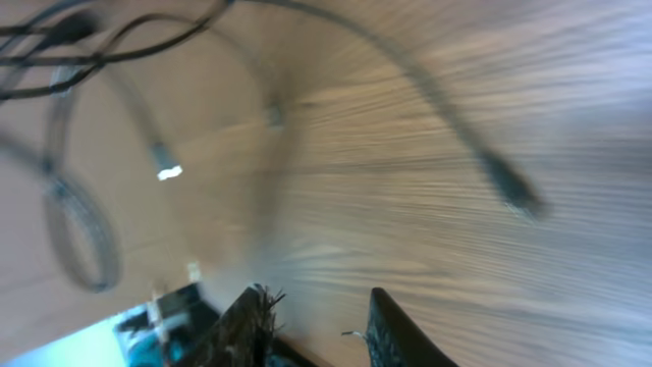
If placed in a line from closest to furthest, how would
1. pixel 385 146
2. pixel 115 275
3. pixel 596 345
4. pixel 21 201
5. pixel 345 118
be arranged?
1. pixel 596 345
2. pixel 385 146
3. pixel 345 118
4. pixel 21 201
5. pixel 115 275

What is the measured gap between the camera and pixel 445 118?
0.221m

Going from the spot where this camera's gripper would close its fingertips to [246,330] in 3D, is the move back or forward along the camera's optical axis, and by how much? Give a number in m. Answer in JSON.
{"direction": "back", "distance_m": 0.028}

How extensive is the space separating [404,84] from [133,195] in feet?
2.821

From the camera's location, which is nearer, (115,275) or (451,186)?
(451,186)

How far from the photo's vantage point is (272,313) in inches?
21.65

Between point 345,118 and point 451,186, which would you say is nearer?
point 451,186

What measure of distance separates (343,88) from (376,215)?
11.6cm

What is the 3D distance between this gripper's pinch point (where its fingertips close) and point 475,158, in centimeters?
16.2

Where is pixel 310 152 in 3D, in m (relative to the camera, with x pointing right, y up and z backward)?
(-0.014, 0.031, -0.348)

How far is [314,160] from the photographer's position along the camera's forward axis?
347 mm

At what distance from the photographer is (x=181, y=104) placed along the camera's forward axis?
0.623 meters

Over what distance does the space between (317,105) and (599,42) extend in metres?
0.214

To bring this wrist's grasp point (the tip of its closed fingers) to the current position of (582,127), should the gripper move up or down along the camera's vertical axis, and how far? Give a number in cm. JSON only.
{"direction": "up", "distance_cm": 6.2}

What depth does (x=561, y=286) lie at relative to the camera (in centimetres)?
19.3

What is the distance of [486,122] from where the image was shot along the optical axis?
20.1 centimetres

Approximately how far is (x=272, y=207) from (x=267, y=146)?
85 mm

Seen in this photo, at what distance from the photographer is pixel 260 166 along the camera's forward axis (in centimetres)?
44.6

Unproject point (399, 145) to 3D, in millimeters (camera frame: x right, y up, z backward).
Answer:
(59, 28, -257)

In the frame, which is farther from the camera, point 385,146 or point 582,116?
point 385,146

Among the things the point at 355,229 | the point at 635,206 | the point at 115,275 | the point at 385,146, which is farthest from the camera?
the point at 115,275

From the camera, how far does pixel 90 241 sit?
835 mm

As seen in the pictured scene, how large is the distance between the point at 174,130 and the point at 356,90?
548 millimetres

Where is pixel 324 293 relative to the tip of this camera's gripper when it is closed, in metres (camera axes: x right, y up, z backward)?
(0.002, -0.101, -0.308)

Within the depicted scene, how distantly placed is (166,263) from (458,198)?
90.6 cm

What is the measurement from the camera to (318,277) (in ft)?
1.332

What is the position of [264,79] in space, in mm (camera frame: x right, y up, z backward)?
(-67, 118, -378)
